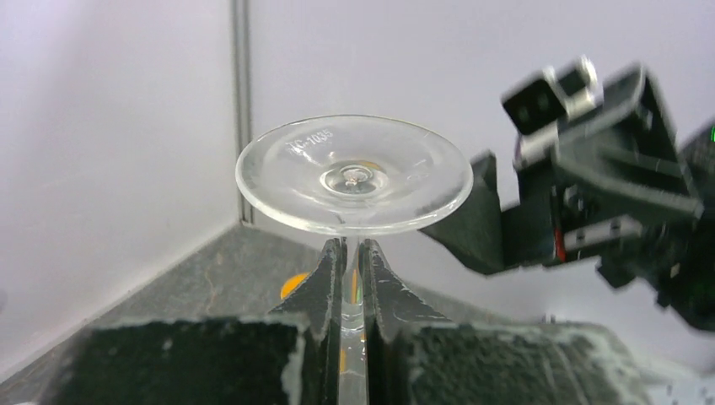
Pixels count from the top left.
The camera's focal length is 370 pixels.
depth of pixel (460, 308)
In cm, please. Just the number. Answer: 73.0
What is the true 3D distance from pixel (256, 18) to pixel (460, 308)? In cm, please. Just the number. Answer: 70.6
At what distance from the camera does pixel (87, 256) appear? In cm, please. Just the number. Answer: 58.8
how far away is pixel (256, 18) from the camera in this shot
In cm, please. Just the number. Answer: 71.6
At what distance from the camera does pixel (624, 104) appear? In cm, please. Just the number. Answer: 19.6
